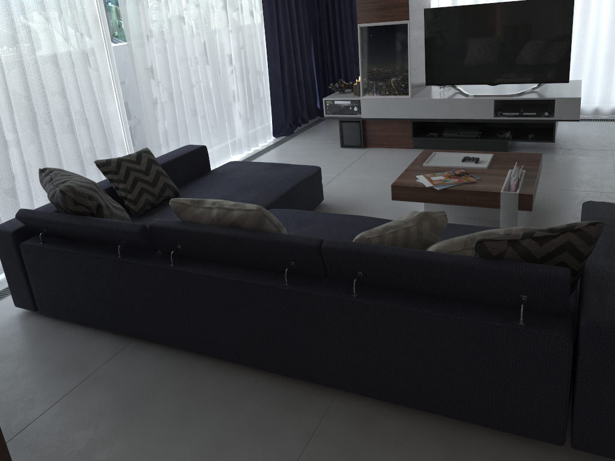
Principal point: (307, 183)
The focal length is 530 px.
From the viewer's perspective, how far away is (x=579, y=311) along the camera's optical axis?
5.64 feet

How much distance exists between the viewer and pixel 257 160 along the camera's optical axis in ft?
17.4

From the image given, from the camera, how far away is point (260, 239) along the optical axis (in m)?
2.04

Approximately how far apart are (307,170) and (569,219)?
1748 millimetres

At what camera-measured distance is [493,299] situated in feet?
5.65

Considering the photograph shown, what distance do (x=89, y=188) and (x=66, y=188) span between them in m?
0.14

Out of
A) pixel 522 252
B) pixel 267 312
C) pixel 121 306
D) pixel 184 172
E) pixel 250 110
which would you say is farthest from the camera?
pixel 250 110

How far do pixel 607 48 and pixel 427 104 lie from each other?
2150 mm

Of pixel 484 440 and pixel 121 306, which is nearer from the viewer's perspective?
pixel 484 440

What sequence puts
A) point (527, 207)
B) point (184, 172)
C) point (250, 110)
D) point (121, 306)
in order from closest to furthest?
point (121, 306) < point (527, 207) < point (184, 172) < point (250, 110)

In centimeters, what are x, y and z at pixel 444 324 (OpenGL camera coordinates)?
(44, -46, -172)

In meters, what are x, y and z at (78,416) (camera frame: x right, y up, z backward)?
(-0.89, -0.91, -2.06)

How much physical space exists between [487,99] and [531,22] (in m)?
0.72

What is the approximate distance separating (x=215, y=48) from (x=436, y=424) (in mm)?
4367

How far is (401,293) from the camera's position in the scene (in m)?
1.86

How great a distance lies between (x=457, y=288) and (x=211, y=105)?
3.67m

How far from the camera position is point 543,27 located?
4462 mm

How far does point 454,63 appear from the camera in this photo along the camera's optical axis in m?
4.87

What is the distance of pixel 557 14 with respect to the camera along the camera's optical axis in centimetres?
439

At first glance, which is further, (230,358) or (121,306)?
(121,306)

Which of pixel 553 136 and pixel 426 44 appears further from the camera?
pixel 426 44

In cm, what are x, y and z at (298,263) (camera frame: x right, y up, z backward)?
(-3, -31, -202)

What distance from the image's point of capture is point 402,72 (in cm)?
493
